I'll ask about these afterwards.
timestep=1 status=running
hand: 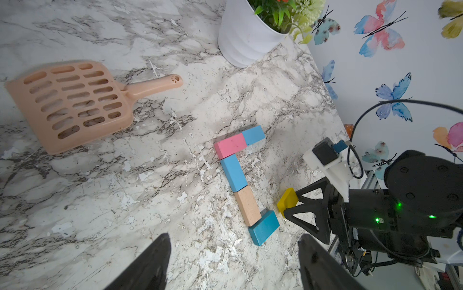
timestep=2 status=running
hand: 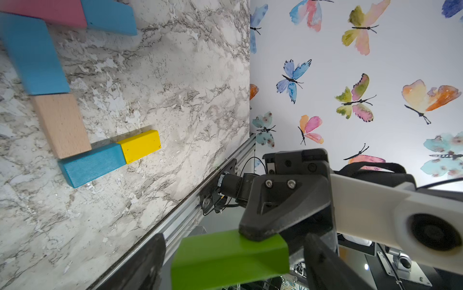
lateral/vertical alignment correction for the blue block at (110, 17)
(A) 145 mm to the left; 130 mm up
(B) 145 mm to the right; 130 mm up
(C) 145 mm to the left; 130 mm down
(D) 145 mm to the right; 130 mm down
(A)
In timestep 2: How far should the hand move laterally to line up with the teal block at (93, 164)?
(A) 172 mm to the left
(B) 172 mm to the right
(A)
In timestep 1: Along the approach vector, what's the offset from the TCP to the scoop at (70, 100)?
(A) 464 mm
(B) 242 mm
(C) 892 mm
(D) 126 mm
(D)
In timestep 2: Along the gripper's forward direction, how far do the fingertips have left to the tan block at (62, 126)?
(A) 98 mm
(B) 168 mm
(A)
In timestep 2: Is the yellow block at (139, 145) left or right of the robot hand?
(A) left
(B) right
(A)
